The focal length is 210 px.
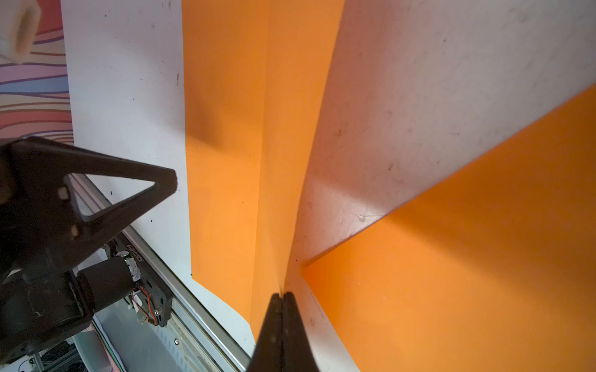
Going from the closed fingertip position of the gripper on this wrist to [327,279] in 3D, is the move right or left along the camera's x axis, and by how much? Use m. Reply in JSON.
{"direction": "right", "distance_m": 0.030}

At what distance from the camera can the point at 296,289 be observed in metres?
0.184

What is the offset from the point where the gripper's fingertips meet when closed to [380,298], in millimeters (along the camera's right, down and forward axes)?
(64, 23, 50)

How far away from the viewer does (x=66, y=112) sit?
0.431 meters

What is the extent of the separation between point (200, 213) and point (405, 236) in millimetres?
202

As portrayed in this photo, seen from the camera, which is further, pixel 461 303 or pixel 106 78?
pixel 106 78

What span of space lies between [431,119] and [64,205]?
21.3 centimetres

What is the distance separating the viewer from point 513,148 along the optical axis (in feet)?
0.323

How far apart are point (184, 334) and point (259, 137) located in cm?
31.0

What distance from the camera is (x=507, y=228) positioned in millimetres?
105

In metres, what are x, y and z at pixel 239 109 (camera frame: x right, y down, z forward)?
(-0.041, -0.059, 0.176)

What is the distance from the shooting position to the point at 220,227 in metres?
0.222

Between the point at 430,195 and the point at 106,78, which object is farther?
the point at 106,78

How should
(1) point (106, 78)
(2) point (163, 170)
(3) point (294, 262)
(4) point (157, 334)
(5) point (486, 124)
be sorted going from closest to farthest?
(5) point (486, 124) < (2) point (163, 170) < (3) point (294, 262) < (1) point (106, 78) < (4) point (157, 334)

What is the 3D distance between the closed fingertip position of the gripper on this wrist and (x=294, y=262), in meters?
0.085

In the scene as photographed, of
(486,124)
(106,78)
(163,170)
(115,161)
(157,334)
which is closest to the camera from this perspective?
(486,124)

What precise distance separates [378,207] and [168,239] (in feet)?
0.905

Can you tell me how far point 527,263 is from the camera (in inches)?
4.09

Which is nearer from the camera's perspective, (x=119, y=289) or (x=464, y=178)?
(x=464, y=178)

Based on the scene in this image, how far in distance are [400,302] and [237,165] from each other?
6.26 inches

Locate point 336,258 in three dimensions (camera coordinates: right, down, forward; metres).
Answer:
(0.037, 0.051, 0.156)

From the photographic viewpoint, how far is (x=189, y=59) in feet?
0.666

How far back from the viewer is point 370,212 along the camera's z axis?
0.457 ft

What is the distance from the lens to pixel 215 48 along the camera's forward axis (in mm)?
180

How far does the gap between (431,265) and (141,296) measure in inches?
16.08

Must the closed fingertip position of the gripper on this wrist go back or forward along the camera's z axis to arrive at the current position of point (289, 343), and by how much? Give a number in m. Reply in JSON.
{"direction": "back", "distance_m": 0.030}

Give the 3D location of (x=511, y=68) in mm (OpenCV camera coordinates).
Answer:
(102, -50, 95)
